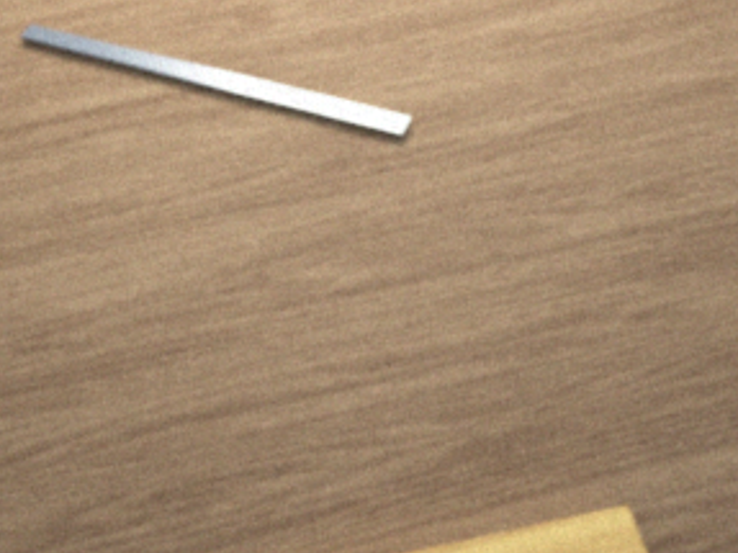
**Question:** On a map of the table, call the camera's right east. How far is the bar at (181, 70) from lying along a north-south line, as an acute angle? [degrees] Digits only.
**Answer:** 63

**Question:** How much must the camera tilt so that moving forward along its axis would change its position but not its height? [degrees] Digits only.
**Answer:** 56

